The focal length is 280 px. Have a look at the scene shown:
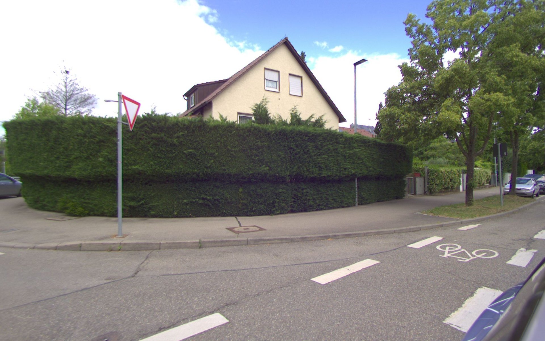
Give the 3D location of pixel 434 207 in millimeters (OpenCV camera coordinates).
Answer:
(6593, 1523, 11249)

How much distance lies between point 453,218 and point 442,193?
1127 centimetres

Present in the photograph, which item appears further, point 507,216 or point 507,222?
point 507,216

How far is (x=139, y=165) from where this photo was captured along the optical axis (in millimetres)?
7992

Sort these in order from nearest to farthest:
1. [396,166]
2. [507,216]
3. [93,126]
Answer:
[93,126] < [507,216] < [396,166]

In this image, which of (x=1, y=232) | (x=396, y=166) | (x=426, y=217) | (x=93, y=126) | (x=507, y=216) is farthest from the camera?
(x=396, y=166)

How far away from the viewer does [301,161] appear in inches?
379

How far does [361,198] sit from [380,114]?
363cm

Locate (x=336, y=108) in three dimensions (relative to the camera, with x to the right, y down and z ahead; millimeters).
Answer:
(4864, -4015, 20232)

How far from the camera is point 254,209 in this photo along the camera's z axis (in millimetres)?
9044

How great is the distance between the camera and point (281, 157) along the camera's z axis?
30.3 ft

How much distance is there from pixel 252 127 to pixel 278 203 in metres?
2.62

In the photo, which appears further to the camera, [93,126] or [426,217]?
[426,217]

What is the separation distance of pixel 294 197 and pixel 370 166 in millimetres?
4487

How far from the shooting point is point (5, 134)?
10.0 m

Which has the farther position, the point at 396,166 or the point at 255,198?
the point at 396,166

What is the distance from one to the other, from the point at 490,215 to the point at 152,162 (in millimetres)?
11197

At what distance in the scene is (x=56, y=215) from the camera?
8740mm

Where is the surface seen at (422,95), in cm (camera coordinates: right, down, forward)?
(653, -292, 1198)

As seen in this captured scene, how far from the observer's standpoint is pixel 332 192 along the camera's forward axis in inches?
431

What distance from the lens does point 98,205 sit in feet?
28.3

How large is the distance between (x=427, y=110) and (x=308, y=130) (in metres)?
6.90

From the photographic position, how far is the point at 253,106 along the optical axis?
382 inches
